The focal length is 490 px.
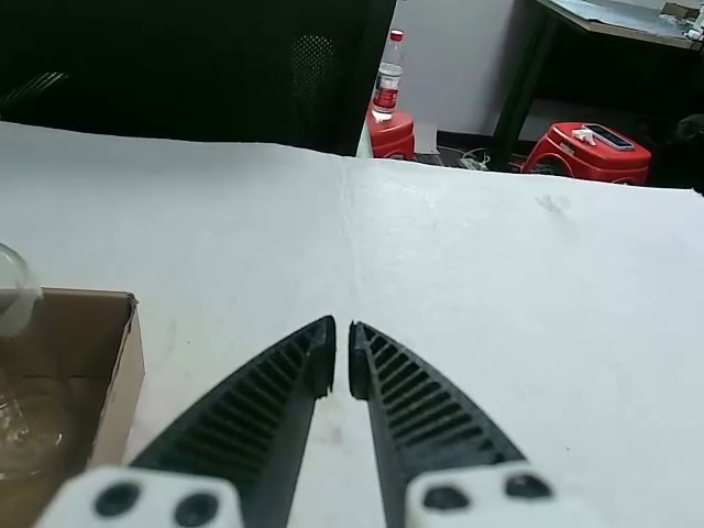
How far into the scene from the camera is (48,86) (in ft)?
1.55

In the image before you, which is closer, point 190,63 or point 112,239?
point 112,239

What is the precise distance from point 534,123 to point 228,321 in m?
2.07

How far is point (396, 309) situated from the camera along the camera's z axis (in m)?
0.31

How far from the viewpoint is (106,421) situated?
172 mm

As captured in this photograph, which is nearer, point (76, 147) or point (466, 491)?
point (466, 491)

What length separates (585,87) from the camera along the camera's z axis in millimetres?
1945

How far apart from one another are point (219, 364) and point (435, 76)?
1985mm

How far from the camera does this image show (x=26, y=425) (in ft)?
0.68

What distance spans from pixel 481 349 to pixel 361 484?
114 mm

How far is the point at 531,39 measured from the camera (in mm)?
1884

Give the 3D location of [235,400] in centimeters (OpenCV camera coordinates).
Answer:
(-2.5, 2.7, 9.9)

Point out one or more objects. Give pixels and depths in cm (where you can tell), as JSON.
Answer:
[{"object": "box", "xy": [119, 369], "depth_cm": 18.5}, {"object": "plastic bottle", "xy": [385, 83]}]

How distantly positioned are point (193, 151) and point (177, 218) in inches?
3.92

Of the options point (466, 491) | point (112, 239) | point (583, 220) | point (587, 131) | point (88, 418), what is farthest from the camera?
point (587, 131)

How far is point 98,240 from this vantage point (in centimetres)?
31.2

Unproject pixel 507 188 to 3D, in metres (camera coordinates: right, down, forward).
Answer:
(0.135, -0.071, 0.464)

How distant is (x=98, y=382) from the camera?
232mm
